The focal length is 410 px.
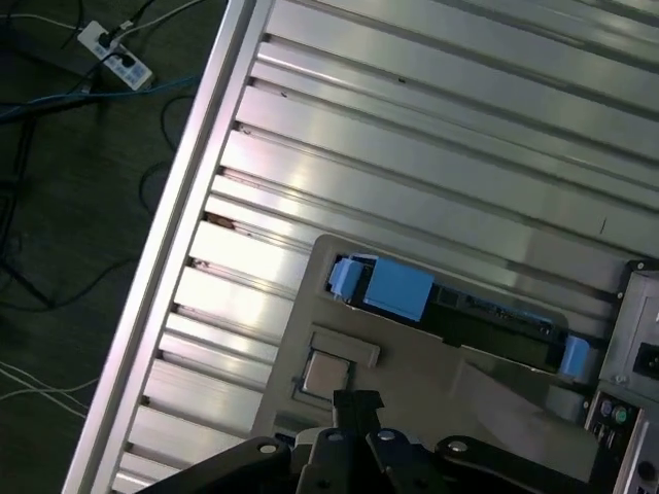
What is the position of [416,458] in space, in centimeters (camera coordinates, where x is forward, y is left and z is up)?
(10.1, -2.2, -5.2)

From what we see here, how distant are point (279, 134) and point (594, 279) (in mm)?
290

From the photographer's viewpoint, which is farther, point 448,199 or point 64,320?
point 64,320

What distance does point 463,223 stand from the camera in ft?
1.11

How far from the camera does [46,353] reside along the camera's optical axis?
116.7 centimetres

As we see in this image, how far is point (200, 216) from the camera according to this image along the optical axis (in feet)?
1.12

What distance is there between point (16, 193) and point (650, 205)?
4.706 feet

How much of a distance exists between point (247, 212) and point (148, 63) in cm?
110.6

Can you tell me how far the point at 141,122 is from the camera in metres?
1.19

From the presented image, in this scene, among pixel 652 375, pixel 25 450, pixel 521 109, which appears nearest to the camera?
pixel 652 375

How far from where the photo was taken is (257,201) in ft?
1.11

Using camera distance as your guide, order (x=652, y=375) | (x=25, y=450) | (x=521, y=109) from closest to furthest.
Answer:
(x=652, y=375) → (x=521, y=109) → (x=25, y=450)

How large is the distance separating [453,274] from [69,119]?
126.8 cm

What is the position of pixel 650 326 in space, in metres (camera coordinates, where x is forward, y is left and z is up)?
(0.322, -0.258, -0.060)

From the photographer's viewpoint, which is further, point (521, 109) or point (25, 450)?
point (25, 450)

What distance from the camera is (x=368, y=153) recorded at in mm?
342

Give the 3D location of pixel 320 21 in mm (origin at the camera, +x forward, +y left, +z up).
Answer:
(345, 5, 196)

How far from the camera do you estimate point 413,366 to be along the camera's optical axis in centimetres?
32.6

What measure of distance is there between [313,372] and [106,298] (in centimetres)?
106.1

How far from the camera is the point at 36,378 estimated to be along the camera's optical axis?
116.6cm

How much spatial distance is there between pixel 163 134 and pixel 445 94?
1046 mm

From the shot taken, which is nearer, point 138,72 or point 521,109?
point 521,109

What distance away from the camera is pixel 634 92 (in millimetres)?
344
